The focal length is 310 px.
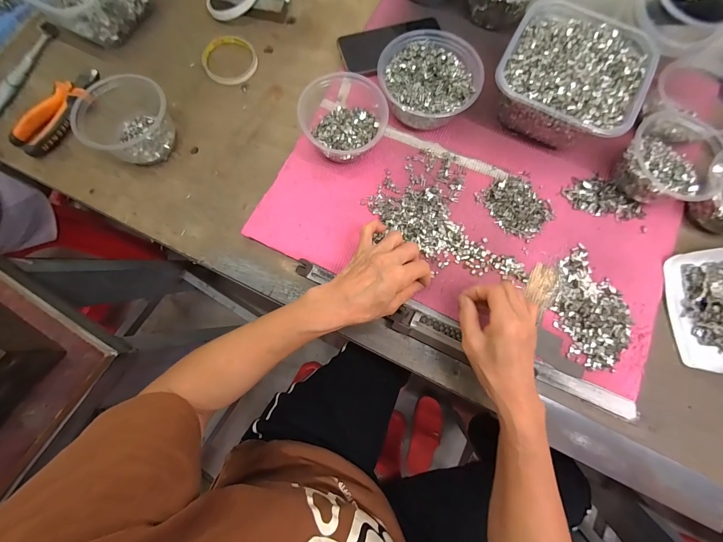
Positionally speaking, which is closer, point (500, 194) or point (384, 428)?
point (500, 194)

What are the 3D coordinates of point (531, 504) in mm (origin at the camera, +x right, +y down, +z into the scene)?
(157, 216, 287)

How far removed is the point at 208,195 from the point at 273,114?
15.4 cm

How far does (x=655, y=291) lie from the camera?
39.5cm

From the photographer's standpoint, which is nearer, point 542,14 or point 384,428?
point 542,14

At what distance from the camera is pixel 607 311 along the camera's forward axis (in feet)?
1.233

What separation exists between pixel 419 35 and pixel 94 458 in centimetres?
57.3

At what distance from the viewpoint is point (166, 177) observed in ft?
1.443

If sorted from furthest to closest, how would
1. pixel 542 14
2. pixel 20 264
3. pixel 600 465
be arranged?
pixel 20 264
pixel 542 14
pixel 600 465

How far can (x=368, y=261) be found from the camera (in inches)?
13.26

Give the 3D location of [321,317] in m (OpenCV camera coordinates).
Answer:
(-0.042, 0.049, 0.323)

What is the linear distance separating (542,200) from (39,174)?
0.697m

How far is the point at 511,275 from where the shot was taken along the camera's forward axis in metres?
0.397

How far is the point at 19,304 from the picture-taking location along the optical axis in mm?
420

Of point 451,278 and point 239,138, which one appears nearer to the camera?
point 451,278

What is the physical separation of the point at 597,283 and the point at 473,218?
0.571 feet

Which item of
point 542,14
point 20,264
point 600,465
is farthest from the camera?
point 20,264

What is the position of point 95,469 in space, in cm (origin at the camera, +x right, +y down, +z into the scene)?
(-19.4, 14.5, 22.6)

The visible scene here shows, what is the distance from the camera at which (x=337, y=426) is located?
0.553 m

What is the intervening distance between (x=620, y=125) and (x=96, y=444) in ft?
2.056

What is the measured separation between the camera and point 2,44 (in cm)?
48.3

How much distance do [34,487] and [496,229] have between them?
1.631 feet

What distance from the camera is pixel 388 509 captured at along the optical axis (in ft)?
1.396
